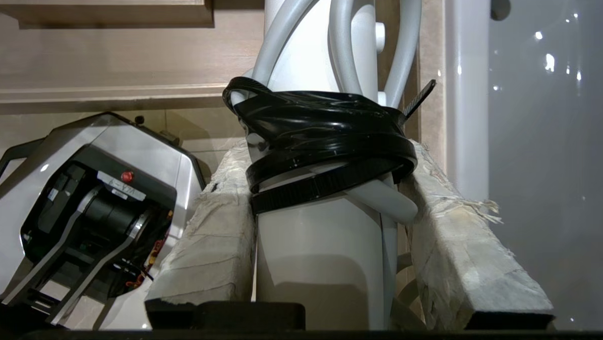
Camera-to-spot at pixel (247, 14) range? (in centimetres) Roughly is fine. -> 82 centimetres
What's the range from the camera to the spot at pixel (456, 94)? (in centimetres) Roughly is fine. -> 53 centimetres
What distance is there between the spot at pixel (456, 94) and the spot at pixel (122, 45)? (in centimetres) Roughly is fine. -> 77 centimetres
